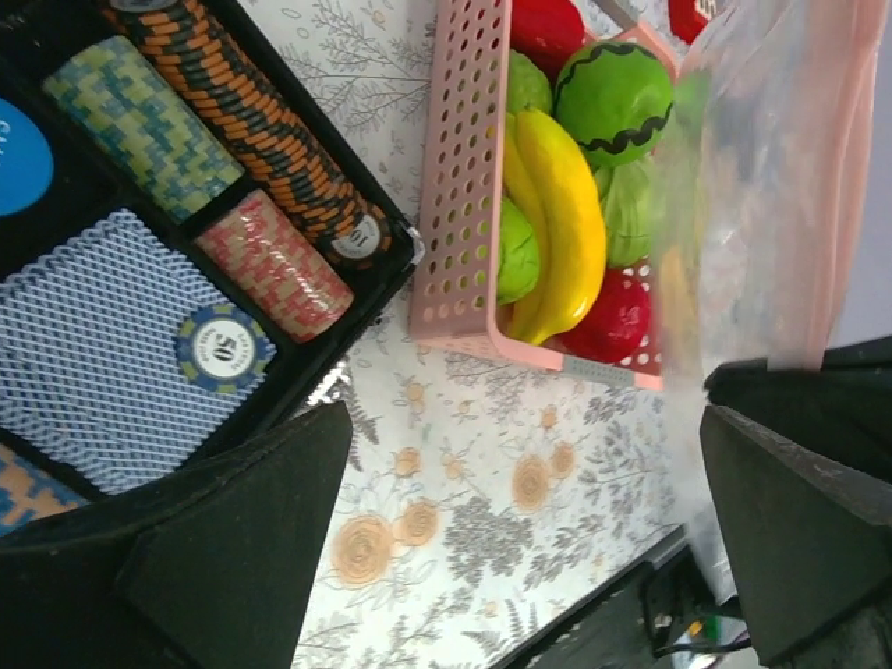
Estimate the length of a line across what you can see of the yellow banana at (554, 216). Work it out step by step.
Real span ~ 14.2 cm
Edges: (553, 120), (557, 333)
Apparent span = sqrt((557 - 553)**2 + (333 - 120)**2) = 213 px
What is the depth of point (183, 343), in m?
0.258
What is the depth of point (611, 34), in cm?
49.4
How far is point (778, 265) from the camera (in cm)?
17.9
